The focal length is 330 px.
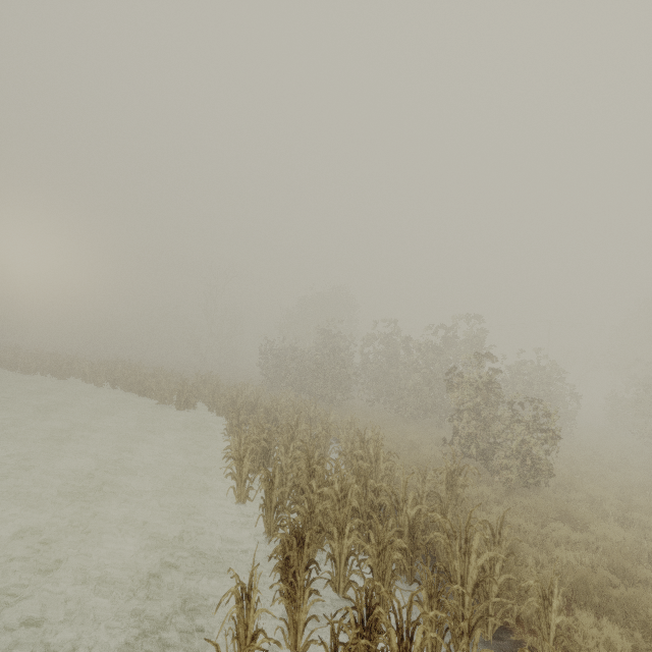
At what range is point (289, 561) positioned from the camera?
5176mm

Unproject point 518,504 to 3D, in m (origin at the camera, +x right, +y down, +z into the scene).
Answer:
(5.44, 5.06, 9.23)

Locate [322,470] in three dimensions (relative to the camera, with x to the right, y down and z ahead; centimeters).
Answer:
(-8, 317, 717)

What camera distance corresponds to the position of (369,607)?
3.94 m

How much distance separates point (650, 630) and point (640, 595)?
1.09 metres

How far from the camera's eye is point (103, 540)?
7004mm

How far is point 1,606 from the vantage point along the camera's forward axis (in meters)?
5.09

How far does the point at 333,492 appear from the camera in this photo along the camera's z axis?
645 centimetres

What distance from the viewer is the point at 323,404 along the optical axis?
24.4 meters

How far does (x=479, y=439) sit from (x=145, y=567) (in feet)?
33.8

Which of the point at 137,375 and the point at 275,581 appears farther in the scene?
the point at 137,375

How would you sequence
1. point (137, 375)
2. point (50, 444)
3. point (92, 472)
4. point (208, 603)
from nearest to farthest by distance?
point (208, 603), point (92, 472), point (50, 444), point (137, 375)

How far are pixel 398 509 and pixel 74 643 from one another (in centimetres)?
528

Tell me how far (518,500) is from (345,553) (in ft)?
21.3

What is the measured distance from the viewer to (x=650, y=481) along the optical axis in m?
12.6

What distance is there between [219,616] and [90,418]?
51.1 feet

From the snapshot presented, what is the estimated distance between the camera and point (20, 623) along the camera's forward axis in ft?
15.9

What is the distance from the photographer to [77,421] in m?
15.9

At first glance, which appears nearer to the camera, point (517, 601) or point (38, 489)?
point (517, 601)

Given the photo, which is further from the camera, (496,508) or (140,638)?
(496,508)

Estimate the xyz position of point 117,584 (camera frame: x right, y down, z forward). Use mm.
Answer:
(-3692, 4577, 5777)

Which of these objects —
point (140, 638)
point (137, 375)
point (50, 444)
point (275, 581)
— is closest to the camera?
point (140, 638)
